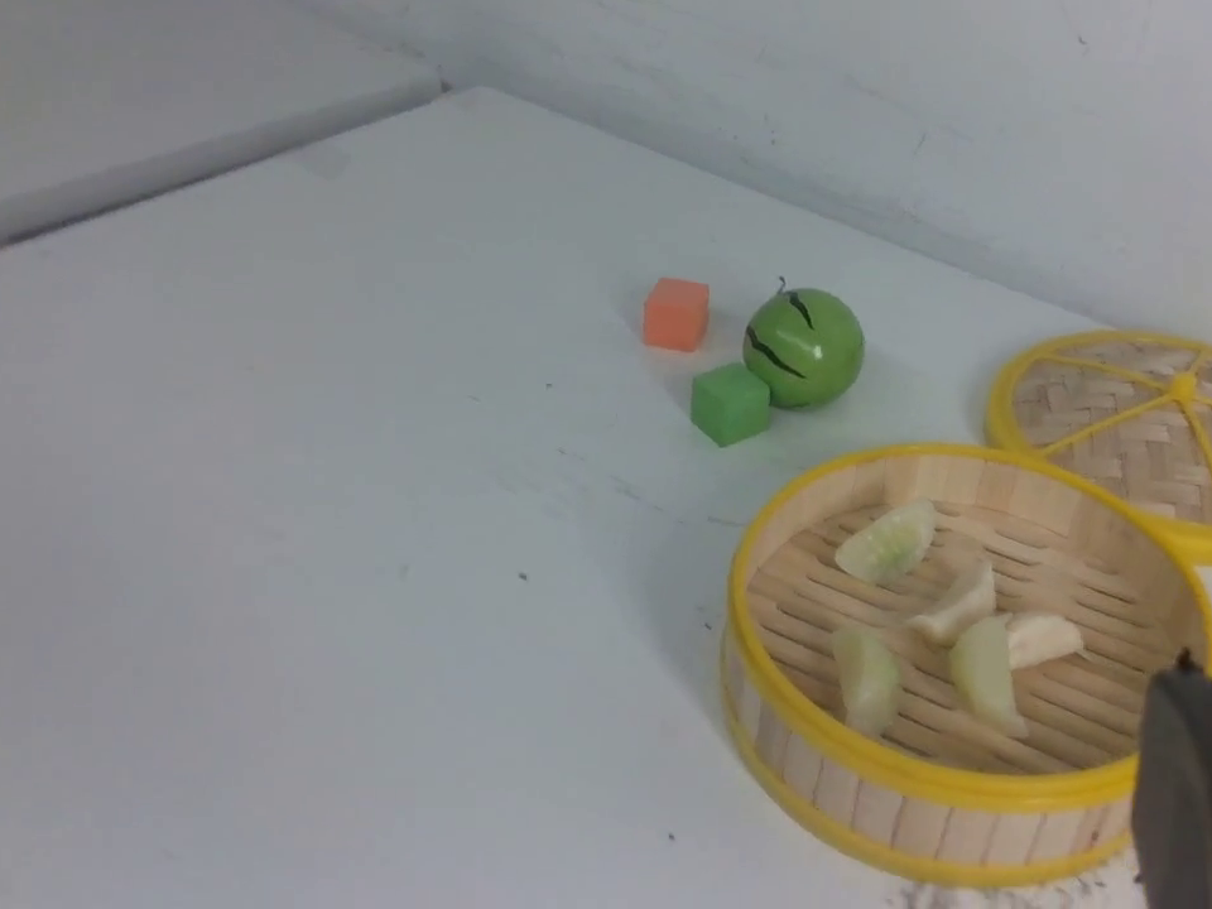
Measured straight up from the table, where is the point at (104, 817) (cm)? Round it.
It's 0 cm up.

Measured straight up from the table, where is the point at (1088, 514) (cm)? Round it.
It's 5 cm up.

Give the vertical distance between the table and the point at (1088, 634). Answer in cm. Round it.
It's 3 cm up.

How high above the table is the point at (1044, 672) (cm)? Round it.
It's 3 cm up.

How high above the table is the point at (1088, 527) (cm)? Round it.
It's 4 cm up.

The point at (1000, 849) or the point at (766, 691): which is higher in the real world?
The point at (766, 691) is higher.

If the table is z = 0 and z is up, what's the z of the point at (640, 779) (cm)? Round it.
Its height is 0 cm.

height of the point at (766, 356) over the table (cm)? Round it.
It's 5 cm up.

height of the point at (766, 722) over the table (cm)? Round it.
It's 4 cm up.

